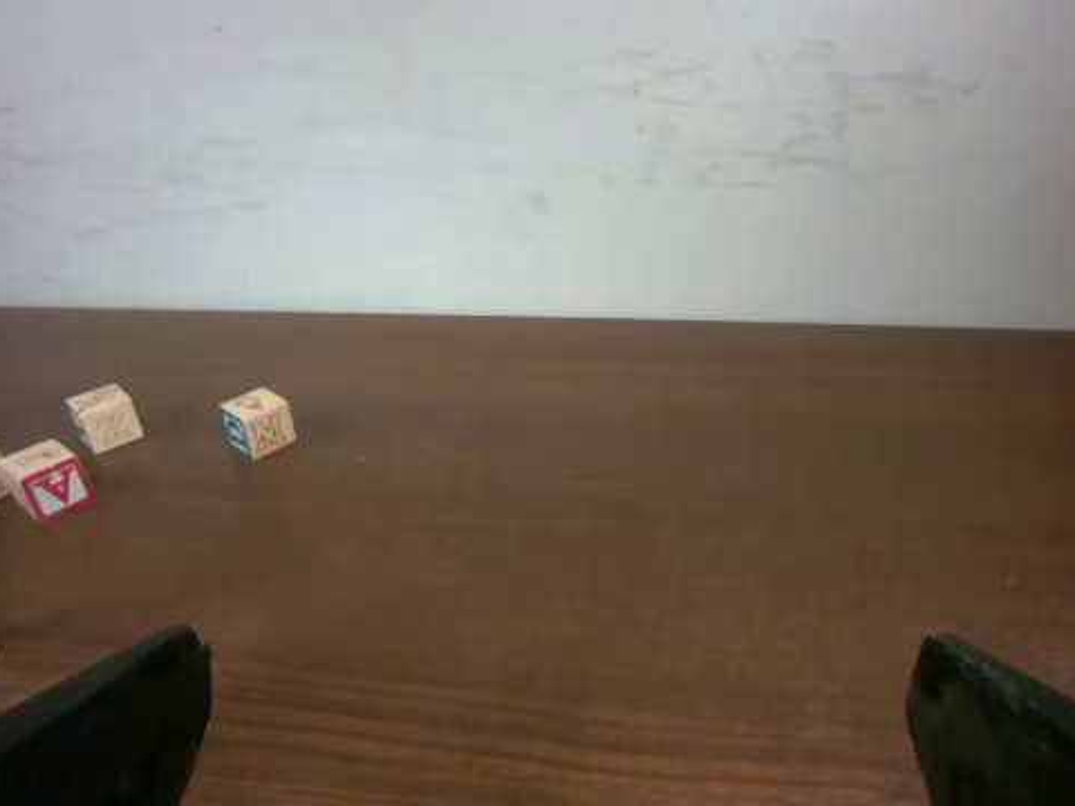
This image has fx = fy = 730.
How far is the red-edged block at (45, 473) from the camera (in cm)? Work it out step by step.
True size ≈ 4.2 cm
Endpoints: (32, 445), (64, 514)
Apparent size = √((64 − 32)² + (514 − 445)²) = 76 px
Distance from the camera = focal length × true size ÷ apparent size = 730 × 4.2 ÷ 76 = 40.3 cm
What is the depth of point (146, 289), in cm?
66.9
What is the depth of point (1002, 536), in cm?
37.8
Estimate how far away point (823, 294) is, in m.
0.611
